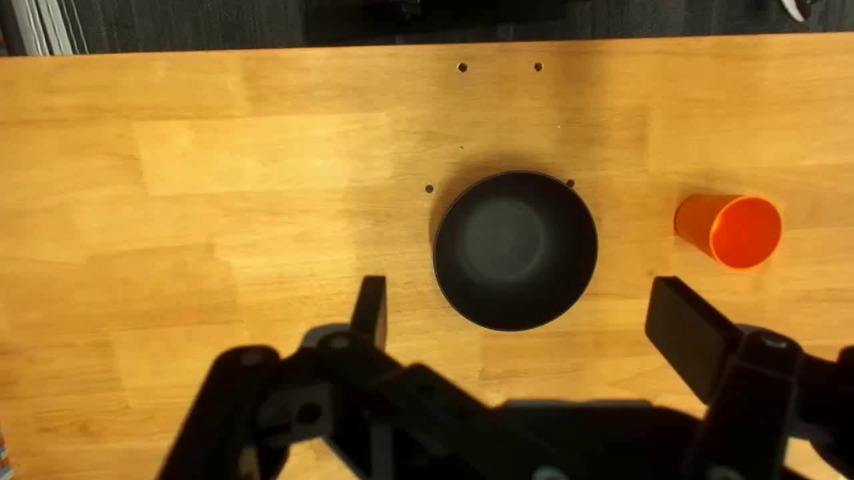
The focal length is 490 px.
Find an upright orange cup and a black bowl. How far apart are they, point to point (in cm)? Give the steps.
Upright orange cup: at (744, 232), depth: about 55.4 cm
Black bowl: at (510, 251), depth: about 56.4 cm
Gap across the image: about 26.3 cm
Depth gap = 56.4 - 55.4 = 1.0 cm
Total distance = sqrt(gap across the image^2 + depth gap^2) = sqrt(26.3^2 + 1.0^2) = 26.3 cm
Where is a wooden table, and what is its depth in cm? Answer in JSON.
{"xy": [199, 253], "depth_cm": 55.2}
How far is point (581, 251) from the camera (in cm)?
52.8
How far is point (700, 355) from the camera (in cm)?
13.1
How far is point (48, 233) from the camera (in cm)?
53.5
